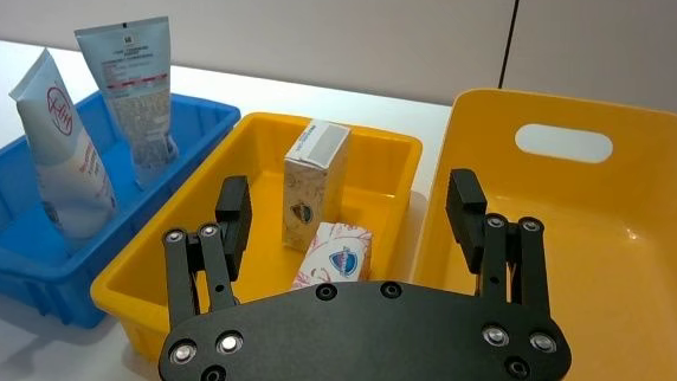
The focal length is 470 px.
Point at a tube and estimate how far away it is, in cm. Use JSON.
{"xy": [75, 187], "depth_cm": 34.7}
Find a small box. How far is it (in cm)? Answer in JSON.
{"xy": [317, 157], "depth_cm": 34.0}
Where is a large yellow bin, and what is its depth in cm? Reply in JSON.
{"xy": [625, 218], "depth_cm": 41.6}
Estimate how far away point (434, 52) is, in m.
0.566
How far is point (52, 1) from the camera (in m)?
0.727
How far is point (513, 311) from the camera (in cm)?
11.4
